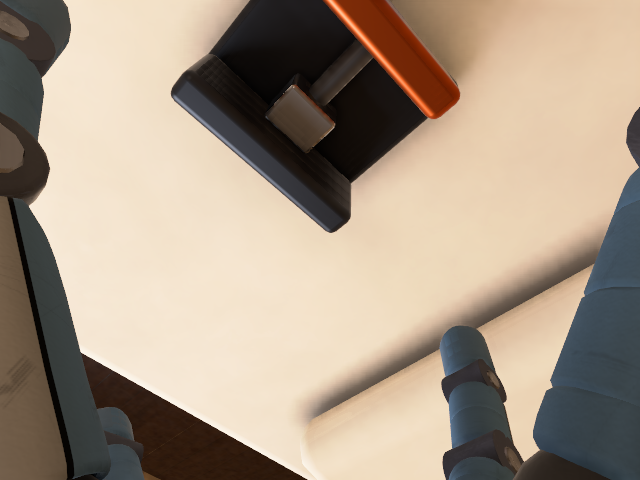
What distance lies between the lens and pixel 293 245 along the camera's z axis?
524 millimetres

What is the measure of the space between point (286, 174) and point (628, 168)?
351mm

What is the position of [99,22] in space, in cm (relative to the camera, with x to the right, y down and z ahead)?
(-20.1, -19.8, 39.7)

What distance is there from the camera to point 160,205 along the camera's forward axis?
505 millimetres

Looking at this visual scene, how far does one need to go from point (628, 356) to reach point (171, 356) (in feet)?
2.24

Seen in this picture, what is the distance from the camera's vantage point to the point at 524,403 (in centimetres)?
50.8

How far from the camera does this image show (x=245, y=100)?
0.36m

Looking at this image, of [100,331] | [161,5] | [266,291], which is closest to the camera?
[161,5]

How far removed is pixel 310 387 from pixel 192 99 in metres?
0.49

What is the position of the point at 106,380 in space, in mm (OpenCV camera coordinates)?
(-973, 640, 1985)

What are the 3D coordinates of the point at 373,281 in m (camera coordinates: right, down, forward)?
(0.067, 0.052, 0.548)

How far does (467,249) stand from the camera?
1.677 ft

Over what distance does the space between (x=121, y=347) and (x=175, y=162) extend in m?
0.34

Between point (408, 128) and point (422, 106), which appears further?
point (408, 128)

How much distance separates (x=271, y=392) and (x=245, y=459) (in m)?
1.87

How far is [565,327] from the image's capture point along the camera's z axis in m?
0.46

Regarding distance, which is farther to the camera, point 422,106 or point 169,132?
point 169,132

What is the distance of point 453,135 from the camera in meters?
0.43

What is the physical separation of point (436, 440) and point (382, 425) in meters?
0.07

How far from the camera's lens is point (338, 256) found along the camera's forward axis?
1.737ft

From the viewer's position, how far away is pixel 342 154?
422mm

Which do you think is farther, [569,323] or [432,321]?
[432,321]

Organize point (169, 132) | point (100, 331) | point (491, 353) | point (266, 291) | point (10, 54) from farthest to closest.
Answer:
1. point (100, 331)
2. point (266, 291)
3. point (491, 353)
4. point (169, 132)
5. point (10, 54)
